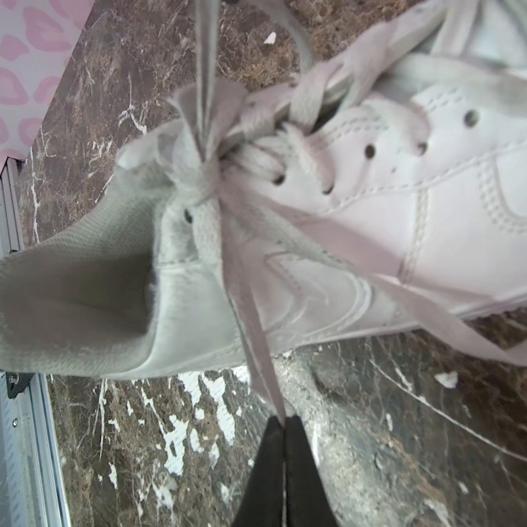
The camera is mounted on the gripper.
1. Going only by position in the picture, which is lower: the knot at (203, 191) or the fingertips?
the fingertips
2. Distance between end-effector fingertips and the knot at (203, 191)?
2.9 in
